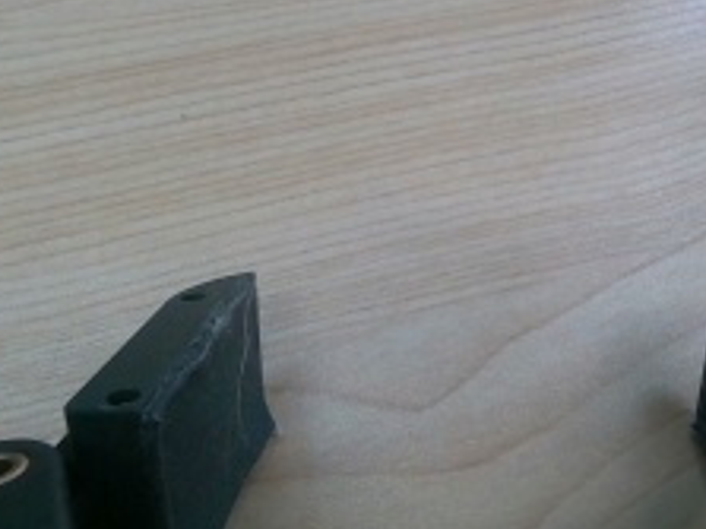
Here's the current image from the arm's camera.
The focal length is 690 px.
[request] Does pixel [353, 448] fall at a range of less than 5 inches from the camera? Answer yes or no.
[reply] Yes
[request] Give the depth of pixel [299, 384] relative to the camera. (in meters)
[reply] 0.108 meters
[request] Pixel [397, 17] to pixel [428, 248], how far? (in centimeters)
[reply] 5.8 centimeters
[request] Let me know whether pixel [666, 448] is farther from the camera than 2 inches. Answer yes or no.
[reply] Yes
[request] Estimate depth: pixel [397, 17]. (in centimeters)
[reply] 14.9 centimeters
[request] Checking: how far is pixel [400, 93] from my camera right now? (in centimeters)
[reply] 13.8 centimeters
